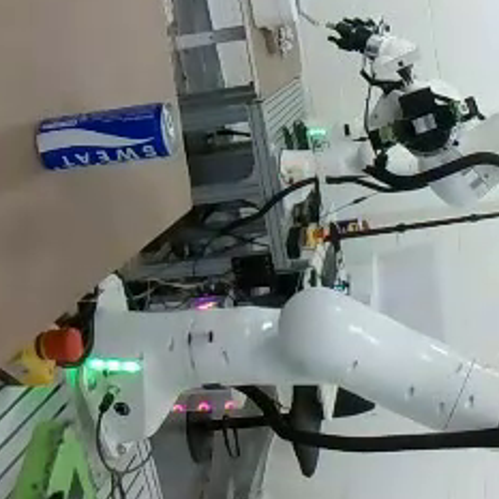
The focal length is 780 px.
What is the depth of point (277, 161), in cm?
265.8
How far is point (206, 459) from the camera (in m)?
3.833
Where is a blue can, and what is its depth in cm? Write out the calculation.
Location: (129, 133)
Edges: (37, 147), (175, 127)
Span in pixels = sqrt((175 - 37)**2 + (147 - 127)**2) = 139 px
Actual span ~ 13.4 cm
Depth = focal length * actual span / span in pixels = 780 * 13.4 / 139 = 75.2 cm
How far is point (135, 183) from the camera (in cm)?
96.8
